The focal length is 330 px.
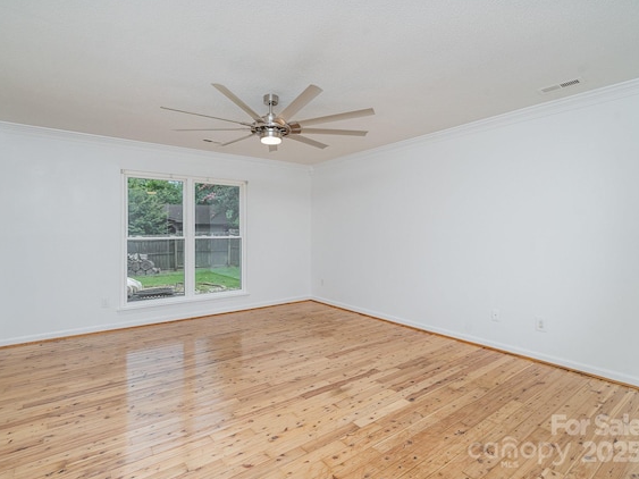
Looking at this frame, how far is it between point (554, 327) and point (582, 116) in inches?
80.9

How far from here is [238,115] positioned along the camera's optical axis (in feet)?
11.5

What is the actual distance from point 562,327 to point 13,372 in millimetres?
5345

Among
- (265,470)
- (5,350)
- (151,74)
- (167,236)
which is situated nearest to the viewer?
(265,470)

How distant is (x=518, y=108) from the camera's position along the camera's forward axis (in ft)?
11.6

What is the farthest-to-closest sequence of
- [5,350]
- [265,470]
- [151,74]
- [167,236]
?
[167,236], [5,350], [151,74], [265,470]

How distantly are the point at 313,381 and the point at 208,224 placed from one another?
3.30 meters

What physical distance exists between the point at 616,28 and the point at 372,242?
3.59 metres

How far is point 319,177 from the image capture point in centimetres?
629

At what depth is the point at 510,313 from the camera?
150 inches

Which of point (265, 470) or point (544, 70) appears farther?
point (544, 70)

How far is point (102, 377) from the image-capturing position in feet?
9.89

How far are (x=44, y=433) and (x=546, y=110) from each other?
197 inches

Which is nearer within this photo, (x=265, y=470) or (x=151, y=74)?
(x=265, y=470)

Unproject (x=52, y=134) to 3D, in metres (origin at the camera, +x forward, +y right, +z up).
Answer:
(3.95, -3.27, 1.28)

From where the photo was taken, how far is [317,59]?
243 cm

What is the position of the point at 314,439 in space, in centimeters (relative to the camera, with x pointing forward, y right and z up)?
(217, -3, -130)

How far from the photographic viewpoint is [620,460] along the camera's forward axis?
207 centimetres

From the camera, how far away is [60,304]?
4.06 meters

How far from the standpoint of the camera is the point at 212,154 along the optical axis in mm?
5228

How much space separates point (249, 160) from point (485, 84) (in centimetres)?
375

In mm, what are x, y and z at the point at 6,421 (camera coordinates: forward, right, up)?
(2280, -2225, -1292)
